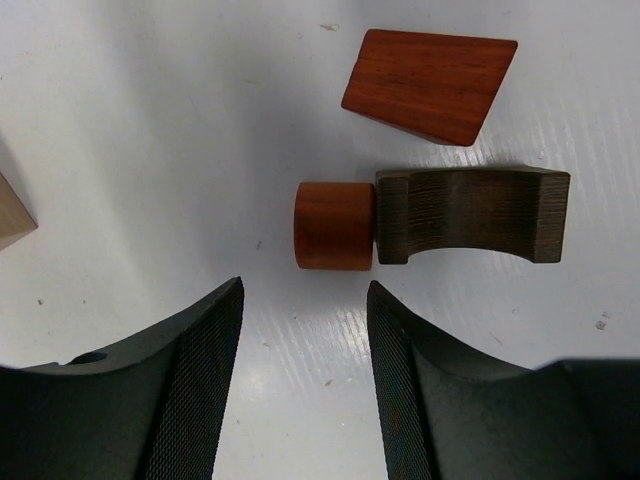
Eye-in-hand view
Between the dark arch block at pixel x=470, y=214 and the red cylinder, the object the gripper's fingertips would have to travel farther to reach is the dark arch block.
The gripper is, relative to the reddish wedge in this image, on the left.
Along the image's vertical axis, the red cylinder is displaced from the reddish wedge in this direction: down.
